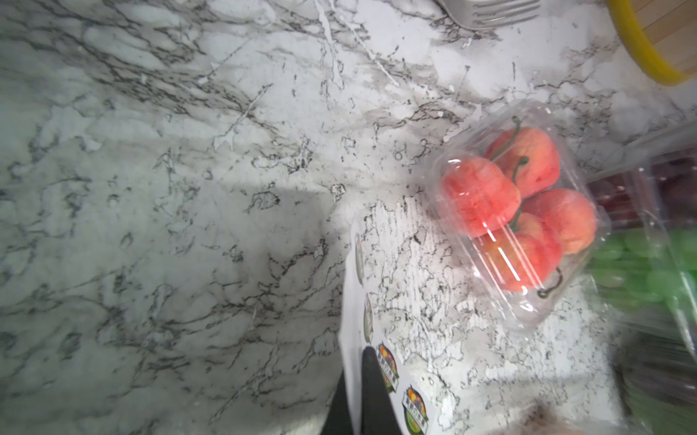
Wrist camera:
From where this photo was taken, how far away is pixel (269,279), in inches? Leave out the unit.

4.6

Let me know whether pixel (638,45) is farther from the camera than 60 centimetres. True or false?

False.

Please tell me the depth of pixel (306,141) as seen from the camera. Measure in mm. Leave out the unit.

132

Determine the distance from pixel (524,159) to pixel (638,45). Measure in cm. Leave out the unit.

26.9

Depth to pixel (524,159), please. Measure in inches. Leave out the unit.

5.2

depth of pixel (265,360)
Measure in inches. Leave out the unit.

4.4

